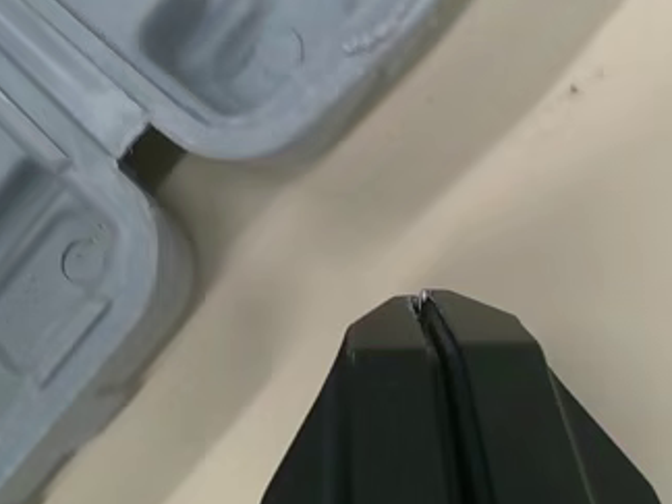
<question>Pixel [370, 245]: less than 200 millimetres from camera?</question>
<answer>Yes</answer>
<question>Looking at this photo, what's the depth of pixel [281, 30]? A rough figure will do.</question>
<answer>127 millimetres</answer>
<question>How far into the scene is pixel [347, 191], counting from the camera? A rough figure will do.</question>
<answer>129 millimetres</answer>
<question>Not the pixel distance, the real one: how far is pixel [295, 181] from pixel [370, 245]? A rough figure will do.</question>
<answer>16 millimetres</answer>
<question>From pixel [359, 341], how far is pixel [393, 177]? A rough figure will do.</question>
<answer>54 millimetres</answer>
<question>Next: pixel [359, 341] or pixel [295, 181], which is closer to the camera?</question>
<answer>Pixel [359, 341]</answer>
